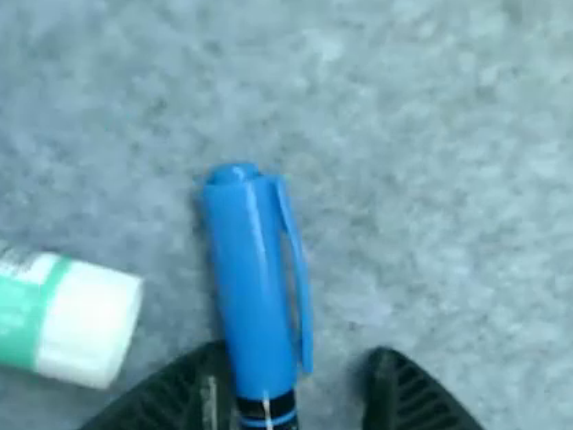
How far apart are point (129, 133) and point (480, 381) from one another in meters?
0.08

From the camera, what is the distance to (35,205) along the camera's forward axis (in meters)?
0.11

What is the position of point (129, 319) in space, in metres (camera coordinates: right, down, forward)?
(-0.027, 0.018, 0.105)

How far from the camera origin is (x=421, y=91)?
11.2 centimetres

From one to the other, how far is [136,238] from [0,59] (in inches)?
1.54

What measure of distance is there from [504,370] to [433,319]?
1.8cm

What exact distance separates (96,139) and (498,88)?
2.85 inches

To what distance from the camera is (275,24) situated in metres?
0.11

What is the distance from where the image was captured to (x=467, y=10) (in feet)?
0.36

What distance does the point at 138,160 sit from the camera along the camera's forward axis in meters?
0.11

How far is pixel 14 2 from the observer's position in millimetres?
108

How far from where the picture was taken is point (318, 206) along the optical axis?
0.378 ft

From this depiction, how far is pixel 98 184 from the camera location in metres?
0.11

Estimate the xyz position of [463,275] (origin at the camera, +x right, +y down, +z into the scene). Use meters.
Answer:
(0.034, 0.012, 0.118)

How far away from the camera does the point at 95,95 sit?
111mm

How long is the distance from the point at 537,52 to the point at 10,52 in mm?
93

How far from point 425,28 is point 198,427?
8.0 centimetres

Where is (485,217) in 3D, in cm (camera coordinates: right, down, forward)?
(3.7, 0.1, 11.6)
